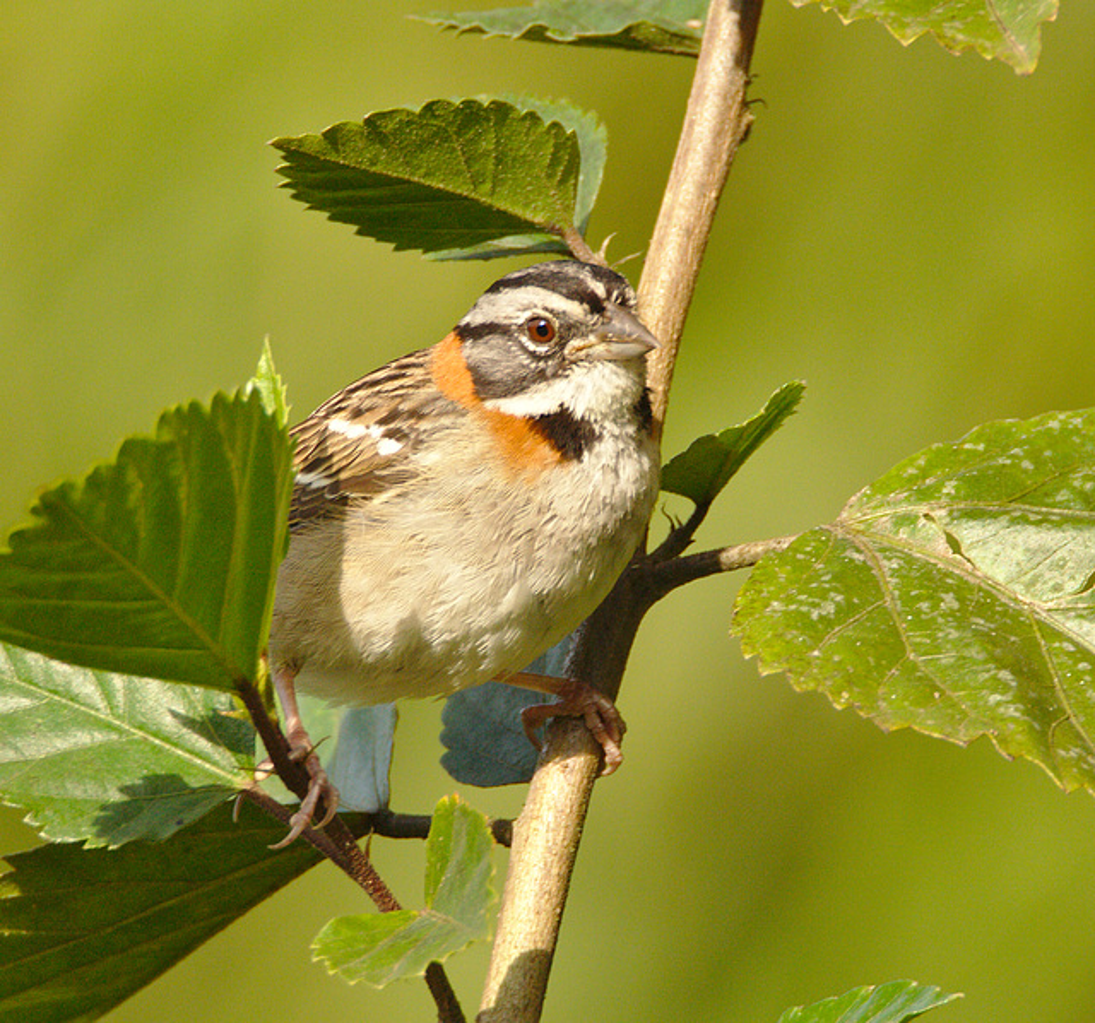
(1) How wide is the bird, so I know how far to open the claw (cm)?
Solution: approx. 5.5 centimetres
(2) Could you tell me the width of the thin twig seen at (423, 823) (cm)?
Solution: approx. 0.3 centimetres
(3) How long is the green leaf seen at (440, 175) in reality (cm)?
Solution: approx. 4.3 centimetres
